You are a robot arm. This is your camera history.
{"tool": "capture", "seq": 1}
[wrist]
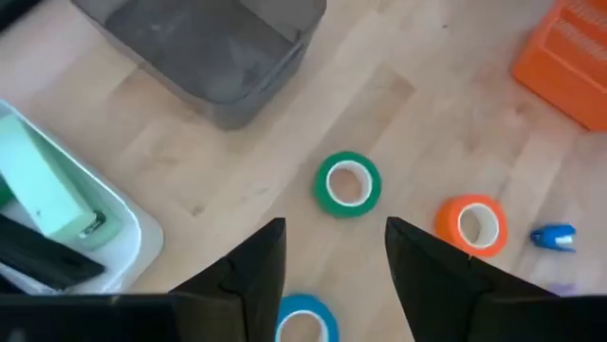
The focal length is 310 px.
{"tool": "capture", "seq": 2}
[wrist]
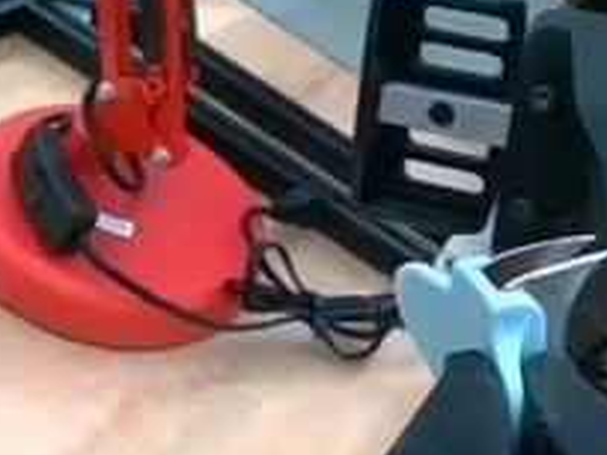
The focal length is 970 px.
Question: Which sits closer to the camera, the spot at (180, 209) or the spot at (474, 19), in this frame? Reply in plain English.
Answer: The spot at (474, 19), it seems.

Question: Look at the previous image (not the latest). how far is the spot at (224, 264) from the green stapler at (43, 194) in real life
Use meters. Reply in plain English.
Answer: I'd say 0.216 metres.

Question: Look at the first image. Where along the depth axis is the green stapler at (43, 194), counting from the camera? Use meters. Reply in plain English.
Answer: Maybe 0.211 metres.

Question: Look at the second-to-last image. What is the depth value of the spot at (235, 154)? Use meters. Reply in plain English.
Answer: The camera is 0.295 metres from the spot at (235, 154).

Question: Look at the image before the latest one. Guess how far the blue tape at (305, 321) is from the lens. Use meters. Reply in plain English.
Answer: 0.271 metres.

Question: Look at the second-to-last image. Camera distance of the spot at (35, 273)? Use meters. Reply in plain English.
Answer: Roughly 0.219 metres.

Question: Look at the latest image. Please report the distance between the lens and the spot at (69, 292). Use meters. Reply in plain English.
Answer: That's 0.418 metres.

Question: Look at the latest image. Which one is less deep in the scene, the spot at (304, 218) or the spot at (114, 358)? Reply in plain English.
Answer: Closer: the spot at (114, 358)

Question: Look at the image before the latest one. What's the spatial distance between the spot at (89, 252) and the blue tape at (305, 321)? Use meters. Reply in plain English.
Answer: 0.193 metres

